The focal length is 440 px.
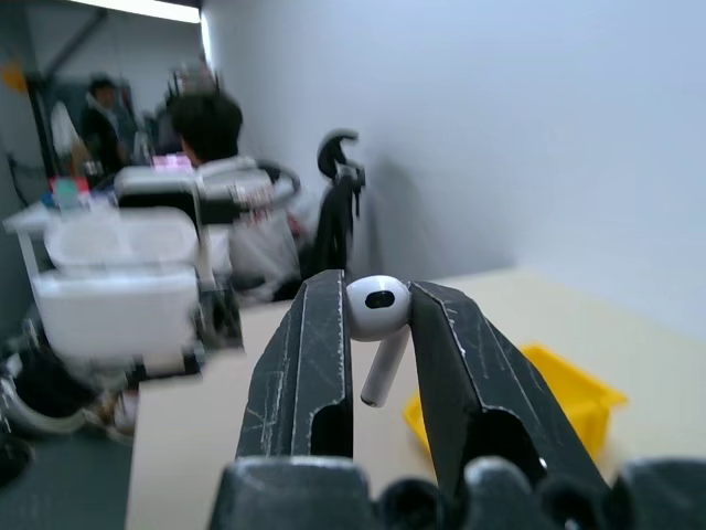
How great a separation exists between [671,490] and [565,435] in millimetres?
15

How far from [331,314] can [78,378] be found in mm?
289

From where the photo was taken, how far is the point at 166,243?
0.537 ft

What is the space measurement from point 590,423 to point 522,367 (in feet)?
1.261

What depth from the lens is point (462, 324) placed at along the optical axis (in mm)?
73

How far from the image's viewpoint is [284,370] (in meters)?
0.064

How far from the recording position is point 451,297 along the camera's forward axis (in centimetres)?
8.2

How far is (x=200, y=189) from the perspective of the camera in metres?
0.219

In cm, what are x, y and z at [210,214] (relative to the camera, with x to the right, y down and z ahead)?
(-7.3, -2.6, 23.2)

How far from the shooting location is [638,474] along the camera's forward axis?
0.046 metres

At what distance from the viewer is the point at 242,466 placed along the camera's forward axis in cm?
4.6

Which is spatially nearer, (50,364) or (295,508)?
(295,508)

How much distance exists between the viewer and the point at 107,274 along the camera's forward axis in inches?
5.94

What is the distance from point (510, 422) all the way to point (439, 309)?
0.023 m

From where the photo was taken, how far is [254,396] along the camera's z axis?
0.061m

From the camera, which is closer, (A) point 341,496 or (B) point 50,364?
(A) point 341,496

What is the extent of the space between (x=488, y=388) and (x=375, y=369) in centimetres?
5.3

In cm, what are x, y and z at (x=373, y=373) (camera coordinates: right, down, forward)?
(0.7, 2.9, 11.4)

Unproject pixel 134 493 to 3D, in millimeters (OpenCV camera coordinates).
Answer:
(-174, 186, 350)
